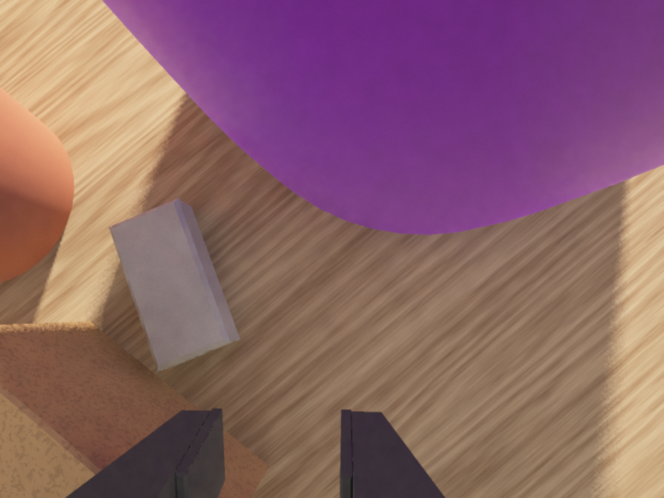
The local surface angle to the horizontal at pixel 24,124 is 82 deg.
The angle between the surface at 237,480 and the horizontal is 90 deg.
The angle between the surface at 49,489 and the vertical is 90 deg.
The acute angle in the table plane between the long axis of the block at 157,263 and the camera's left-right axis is 68 deg.
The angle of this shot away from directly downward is 8 deg.
